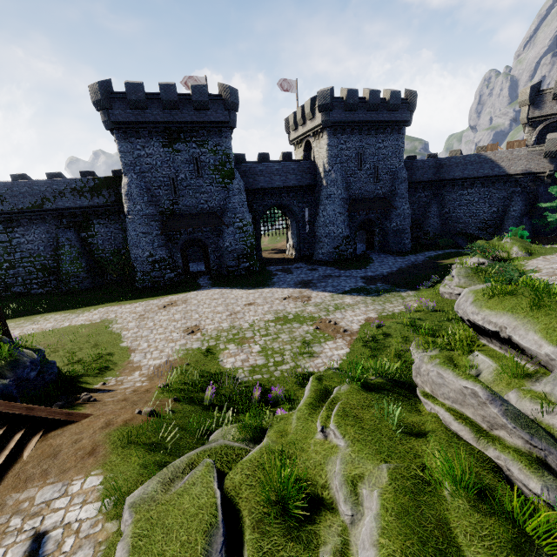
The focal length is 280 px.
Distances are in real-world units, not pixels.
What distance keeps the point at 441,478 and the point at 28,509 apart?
24.3 ft

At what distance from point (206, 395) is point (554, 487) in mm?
8674

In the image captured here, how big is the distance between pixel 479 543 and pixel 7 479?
8570 millimetres

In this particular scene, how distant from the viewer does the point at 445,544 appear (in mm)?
3510

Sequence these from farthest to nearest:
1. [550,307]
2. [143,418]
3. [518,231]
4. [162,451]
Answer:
[518,231], [143,418], [550,307], [162,451]

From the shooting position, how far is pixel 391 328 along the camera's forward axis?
14000mm

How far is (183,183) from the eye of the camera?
2605 centimetres

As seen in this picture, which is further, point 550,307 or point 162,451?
point 550,307

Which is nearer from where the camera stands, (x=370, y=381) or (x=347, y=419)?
(x=347, y=419)

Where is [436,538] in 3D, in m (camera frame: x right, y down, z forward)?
(2.02, 3.32, 3.56)

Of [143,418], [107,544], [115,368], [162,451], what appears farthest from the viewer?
[115,368]

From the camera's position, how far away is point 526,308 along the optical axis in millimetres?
7586

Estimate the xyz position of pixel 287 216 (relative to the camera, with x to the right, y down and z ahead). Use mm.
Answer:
(1190, -8107, 36281)

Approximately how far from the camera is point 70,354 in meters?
14.6

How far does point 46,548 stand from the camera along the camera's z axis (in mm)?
4551

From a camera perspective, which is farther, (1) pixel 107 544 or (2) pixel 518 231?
(2) pixel 518 231

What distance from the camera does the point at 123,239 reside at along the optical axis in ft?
93.6

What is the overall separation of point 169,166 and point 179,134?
2965 mm

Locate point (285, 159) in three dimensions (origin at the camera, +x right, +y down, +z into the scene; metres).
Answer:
(0.81, -14.74, 34.56)

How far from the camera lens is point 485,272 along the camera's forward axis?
49.9ft

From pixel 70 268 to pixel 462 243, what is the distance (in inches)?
1688

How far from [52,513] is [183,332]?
11166 mm

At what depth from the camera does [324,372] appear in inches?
460
